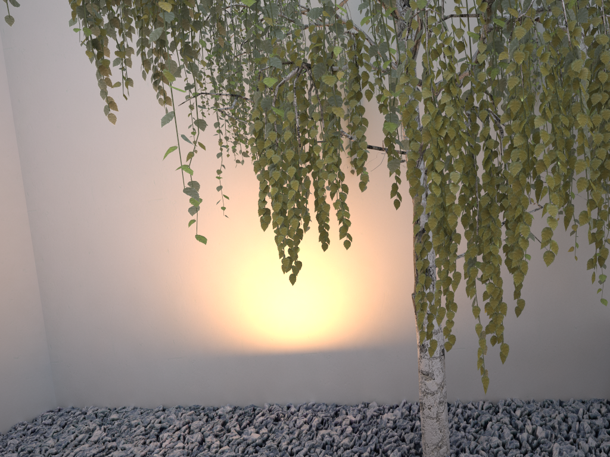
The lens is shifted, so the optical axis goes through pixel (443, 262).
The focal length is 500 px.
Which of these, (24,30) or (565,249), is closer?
(565,249)

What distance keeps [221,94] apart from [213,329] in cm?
173

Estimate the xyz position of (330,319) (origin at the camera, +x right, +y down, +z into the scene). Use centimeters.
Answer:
(-60, 30, 262)

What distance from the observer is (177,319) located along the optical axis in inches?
108

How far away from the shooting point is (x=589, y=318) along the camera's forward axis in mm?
2412

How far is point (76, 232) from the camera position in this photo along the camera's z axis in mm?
2784

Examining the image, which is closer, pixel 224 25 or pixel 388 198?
pixel 224 25

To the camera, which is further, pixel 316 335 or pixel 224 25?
pixel 316 335

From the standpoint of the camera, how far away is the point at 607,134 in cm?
85

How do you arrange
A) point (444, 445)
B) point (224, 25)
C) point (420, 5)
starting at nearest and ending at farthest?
1. point (420, 5)
2. point (224, 25)
3. point (444, 445)

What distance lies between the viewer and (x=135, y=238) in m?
2.73

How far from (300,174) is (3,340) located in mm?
2492

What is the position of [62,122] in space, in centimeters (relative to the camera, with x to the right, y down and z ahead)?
(-209, -76, 272)

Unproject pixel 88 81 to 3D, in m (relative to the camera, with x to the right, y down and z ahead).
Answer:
(-1.92, -0.96, 2.67)

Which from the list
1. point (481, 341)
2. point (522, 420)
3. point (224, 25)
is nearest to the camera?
point (481, 341)

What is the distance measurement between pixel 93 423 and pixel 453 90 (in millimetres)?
2823

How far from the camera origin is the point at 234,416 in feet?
8.56

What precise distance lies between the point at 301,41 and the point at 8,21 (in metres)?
1.69

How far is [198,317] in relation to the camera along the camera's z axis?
8.96ft

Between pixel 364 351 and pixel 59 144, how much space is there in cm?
204

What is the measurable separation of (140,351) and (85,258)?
606 millimetres

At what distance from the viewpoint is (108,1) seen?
1.09 metres

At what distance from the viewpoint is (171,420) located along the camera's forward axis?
2.63 m
